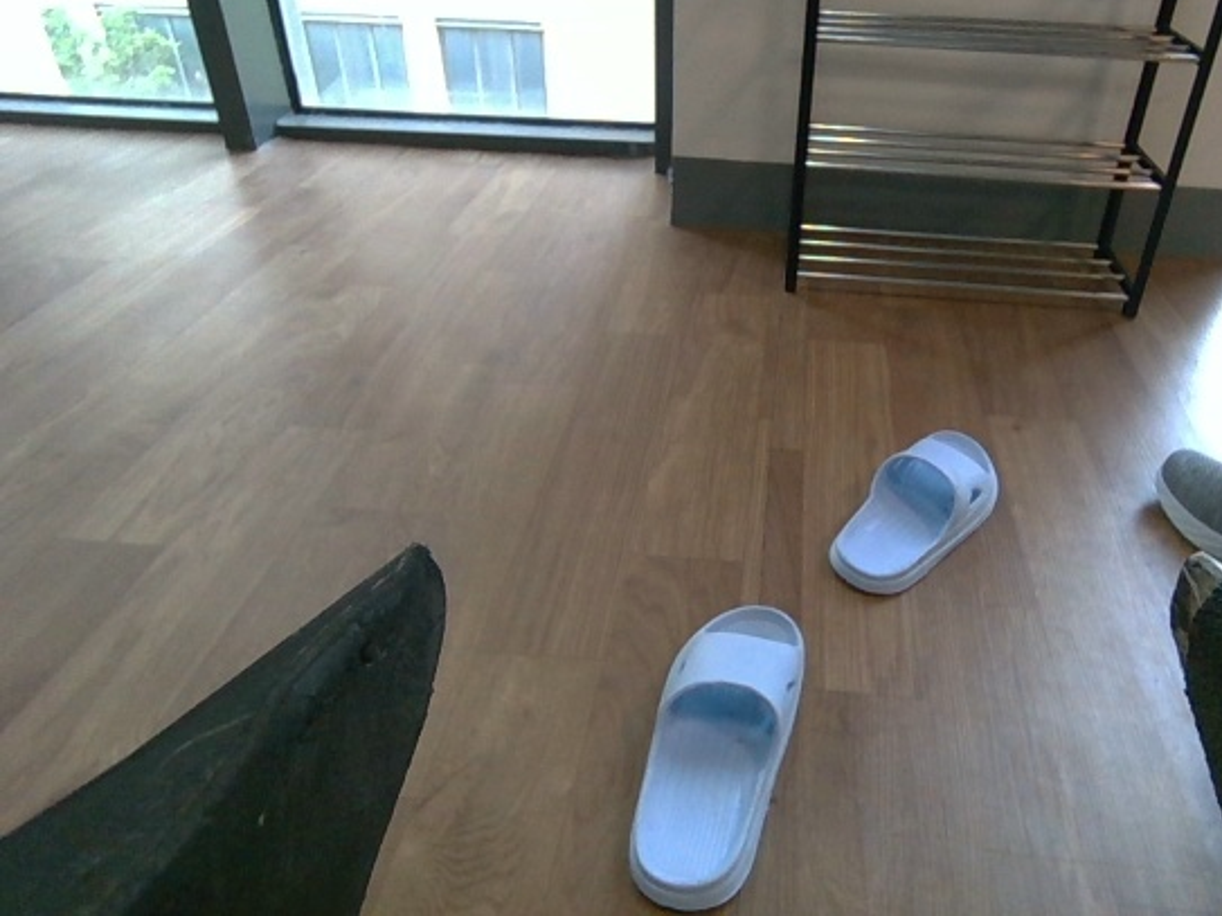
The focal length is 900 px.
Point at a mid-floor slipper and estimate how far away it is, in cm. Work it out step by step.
Pixel: (732, 689)
Edge pixels: (652, 741), (777, 772)
Apparent size = sqrt((777 - 652)^2 + (772 - 741)^2) = 129 px
True size: about 8.9 cm
Depth = focal length * true size / apparent size = 900 * 8.9 / 129 = 62.1 cm
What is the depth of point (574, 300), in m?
1.261
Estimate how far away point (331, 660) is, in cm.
7.9
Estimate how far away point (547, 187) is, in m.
1.635
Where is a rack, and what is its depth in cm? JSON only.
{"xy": [827, 253], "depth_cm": 139.9}
